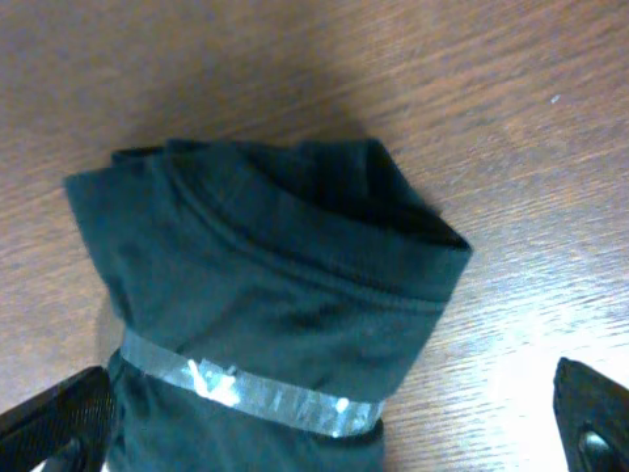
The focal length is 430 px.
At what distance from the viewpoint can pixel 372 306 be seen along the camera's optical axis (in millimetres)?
135

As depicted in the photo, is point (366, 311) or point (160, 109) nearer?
point (366, 311)

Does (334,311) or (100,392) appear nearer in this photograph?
(100,392)

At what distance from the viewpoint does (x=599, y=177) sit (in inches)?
5.95

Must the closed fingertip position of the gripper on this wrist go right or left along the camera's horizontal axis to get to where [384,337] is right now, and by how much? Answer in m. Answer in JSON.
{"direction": "right", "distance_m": 0.023}

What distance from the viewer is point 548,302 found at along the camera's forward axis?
16.2 cm

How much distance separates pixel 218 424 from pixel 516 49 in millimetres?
169

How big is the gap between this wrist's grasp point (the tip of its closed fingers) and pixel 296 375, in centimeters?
5.0

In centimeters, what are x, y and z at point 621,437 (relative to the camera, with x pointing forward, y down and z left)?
(6.6, 3.1, -4.8)

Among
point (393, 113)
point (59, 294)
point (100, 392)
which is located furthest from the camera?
point (59, 294)

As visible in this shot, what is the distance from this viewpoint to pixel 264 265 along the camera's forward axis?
137mm

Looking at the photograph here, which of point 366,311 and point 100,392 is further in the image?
point 366,311

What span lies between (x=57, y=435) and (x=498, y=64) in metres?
0.164

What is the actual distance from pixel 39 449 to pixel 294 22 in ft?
0.488

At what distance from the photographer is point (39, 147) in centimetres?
18.2

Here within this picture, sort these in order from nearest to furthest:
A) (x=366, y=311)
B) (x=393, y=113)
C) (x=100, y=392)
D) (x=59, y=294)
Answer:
(x=100, y=392)
(x=366, y=311)
(x=393, y=113)
(x=59, y=294)

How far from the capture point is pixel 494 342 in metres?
0.168

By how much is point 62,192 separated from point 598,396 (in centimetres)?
20.0

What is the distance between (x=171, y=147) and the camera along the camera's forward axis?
0.164 metres

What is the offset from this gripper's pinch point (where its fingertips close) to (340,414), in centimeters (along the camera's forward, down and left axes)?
(5.2, 2.8, -0.9)

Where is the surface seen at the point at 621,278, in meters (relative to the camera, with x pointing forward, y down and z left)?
(0.156, 0.016, -0.114)

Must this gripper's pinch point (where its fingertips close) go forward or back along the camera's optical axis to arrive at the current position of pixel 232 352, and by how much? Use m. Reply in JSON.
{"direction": "forward", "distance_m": 0.049}

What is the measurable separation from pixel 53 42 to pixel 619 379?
26.3 centimetres

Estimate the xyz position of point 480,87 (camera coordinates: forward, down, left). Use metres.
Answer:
(0.152, -0.053, -0.060)

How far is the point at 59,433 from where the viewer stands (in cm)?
7.2

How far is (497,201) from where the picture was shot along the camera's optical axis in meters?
0.158

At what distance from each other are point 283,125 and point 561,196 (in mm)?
107
